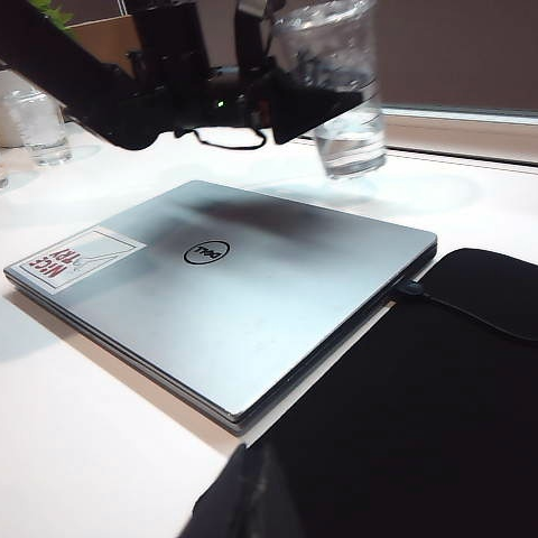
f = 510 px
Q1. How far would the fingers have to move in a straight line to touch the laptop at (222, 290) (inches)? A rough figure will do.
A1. It's 12 in.

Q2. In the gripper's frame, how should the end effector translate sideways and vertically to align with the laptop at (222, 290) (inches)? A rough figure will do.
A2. It's 2 in left and 5 in down.

